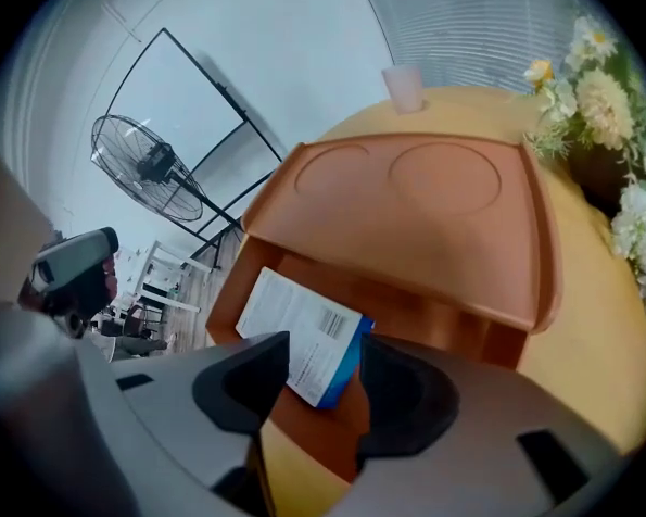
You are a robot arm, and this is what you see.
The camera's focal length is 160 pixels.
How far into the scene is the orange container seen at (414, 200), counting from the camera?
Options: 9.7 centimetres | 15.5 centimetres | 24.8 centimetres
Answer: 9.7 centimetres
Ranking the point at (368, 285) and the point at (236, 312) by distance from the camera, which comes out farther?
Options: the point at (368, 285) | the point at (236, 312)
Answer: the point at (236, 312)
How far off is the point at (368, 285) from the point at (391, 291)?
Options: 1.1 centimetres | 4.6 centimetres | 2.3 centimetres
Answer: 2.3 centimetres
Can you measure the orange container seen at (414, 200) to the point at (236, 312)?
Options: 21.9 centimetres | 46.3 centimetres | 67.3 centimetres | 31.9 centimetres
Answer: 21.9 centimetres
If I'm looking through this camera, how far away is the point at (267, 168)?
Options: 154.1 centimetres | 41.4 centimetres | 297.2 centimetres | 79.9 centimetres
Answer: 154.1 centimetres
Which is nearer to the camera, would you say: the point at (401, 279) or the point at (343, 171)?
Options: the point at (343, 171) | the point at (401, 279)
Answer: the point at (401, 279)
